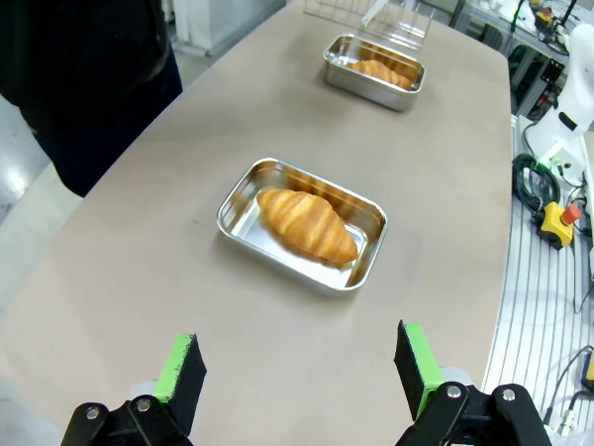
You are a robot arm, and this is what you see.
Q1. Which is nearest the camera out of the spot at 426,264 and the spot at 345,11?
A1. Of the spot at 426,264 and the spot at 345,11, the camera is closer to the spot at 426,264.

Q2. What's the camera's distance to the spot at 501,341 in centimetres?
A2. From the look of it, the spot at 501,341 is 54.7 cm from the camera.

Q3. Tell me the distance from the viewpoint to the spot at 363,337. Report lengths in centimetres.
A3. From where the picture was taken, the spot at 363,337 is about 41.1 cm away.

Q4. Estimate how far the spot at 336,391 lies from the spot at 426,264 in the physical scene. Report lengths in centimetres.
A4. The spot at 426,264 and the spot at 336,391 are 21.8 cm apart.

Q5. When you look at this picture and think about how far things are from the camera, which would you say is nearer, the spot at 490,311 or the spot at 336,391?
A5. Of the spot at 490,311 and the spot at 336,391, nearest the camera position is the spot at 336,391.

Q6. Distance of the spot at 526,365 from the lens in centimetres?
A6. The range from the camera to the spot at 526,365 is 52.5 cm.

